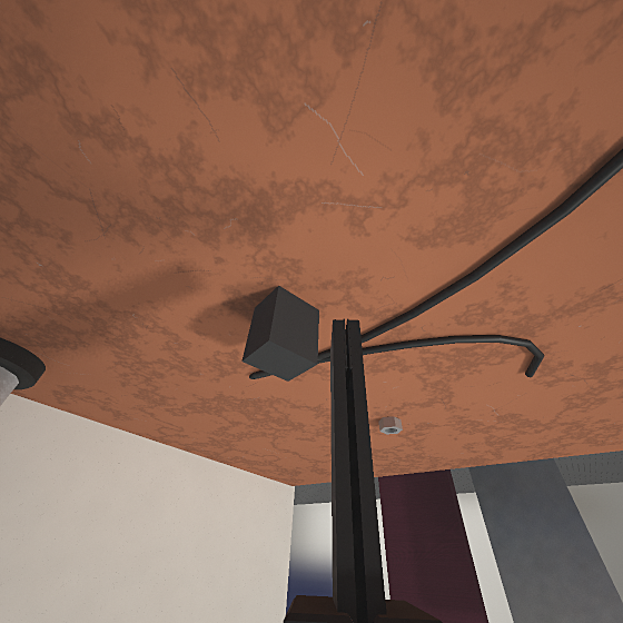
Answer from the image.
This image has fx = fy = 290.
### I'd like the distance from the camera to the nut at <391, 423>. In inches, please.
14.7

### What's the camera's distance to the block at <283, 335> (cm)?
18.9

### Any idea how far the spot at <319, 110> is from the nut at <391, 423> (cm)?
35.4

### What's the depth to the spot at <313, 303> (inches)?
8.8

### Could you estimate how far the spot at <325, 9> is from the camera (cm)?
10.7

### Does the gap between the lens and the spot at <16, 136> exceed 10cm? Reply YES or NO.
YES.

